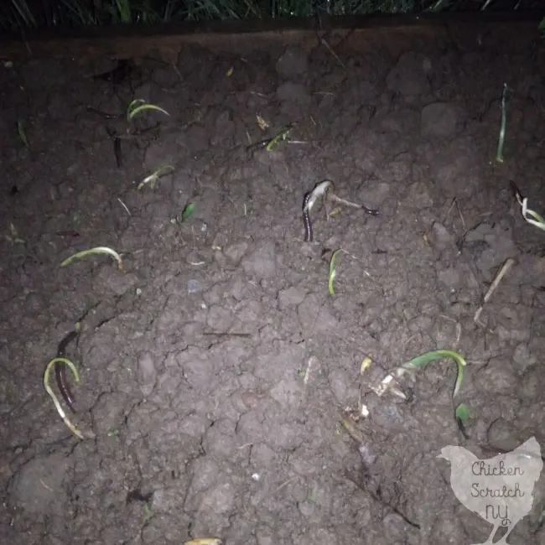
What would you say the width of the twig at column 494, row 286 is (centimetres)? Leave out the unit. 0.6
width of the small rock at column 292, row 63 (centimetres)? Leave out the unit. 3.5
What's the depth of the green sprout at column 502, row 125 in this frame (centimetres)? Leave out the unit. 79.2
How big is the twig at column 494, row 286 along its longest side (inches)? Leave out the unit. 2.6
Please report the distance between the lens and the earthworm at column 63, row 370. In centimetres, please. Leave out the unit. 70.6
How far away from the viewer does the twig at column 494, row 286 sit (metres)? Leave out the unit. 0.725
